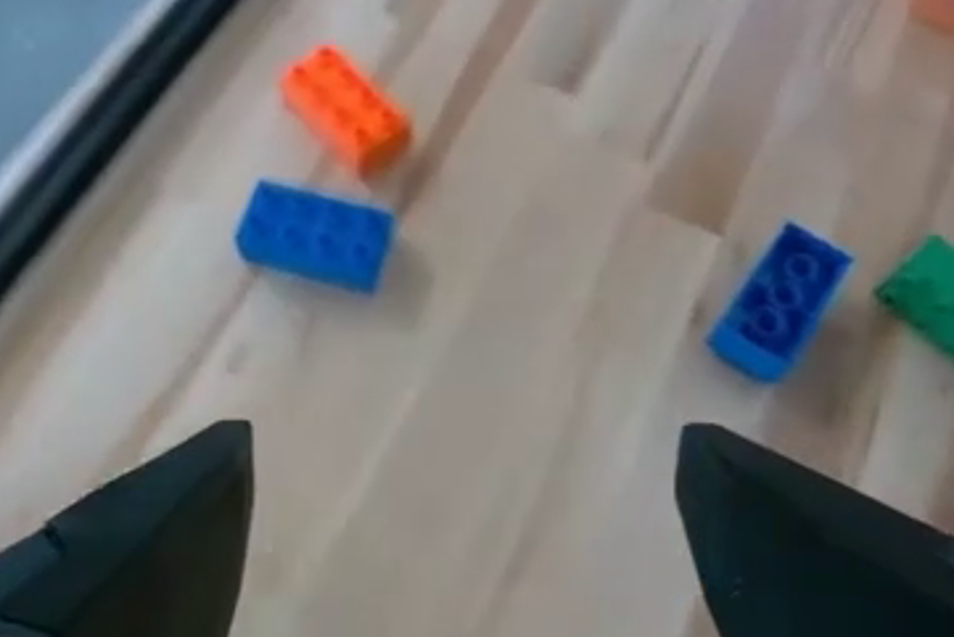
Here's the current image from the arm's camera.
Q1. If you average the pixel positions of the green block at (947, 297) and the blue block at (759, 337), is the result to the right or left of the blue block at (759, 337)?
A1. right

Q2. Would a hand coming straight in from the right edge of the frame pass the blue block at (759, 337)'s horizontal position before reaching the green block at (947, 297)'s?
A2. no

